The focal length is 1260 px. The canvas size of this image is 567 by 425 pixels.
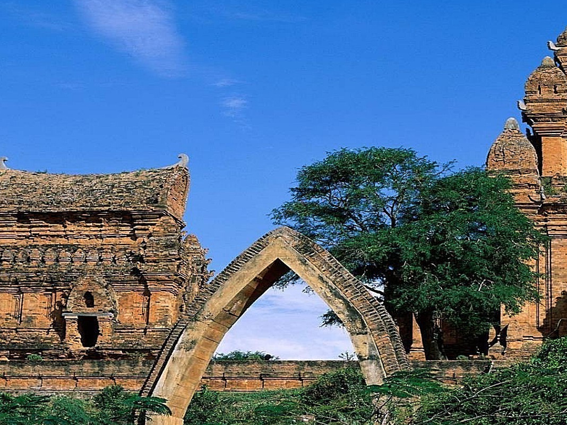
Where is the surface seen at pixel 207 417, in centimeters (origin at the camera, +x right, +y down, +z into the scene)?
(-161, 434, 2684)

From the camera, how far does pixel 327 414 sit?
782 inches

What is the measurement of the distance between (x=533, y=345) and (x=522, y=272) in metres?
2.15

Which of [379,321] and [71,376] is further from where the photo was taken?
[71,376]

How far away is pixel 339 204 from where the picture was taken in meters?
37.7

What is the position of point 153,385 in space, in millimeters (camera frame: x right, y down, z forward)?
(-1950, 2596, 19088)

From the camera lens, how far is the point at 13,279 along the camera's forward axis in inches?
1517

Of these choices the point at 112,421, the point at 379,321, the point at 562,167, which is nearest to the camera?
the point at 379,321

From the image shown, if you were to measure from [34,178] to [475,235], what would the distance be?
15024mm

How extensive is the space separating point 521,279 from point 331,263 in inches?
764

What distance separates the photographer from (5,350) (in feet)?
119

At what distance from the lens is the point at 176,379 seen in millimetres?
18958

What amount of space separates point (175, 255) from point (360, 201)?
18.7ft

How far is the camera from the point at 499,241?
3564cm

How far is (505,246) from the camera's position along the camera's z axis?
35752mm

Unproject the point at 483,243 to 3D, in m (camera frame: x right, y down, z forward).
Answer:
(5.59, 0.88, 35.14)

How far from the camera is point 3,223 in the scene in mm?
40928

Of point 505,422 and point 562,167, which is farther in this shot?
point 562,167

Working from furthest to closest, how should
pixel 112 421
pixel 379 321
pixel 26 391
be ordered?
pixel 26 391
pixel 112 421
pixel 379 321

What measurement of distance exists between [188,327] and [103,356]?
17672 millimetres

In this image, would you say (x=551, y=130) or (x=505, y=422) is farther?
(x=551, y=130)

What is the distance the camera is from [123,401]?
19065 mm

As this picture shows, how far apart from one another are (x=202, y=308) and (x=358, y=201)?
18458 mm
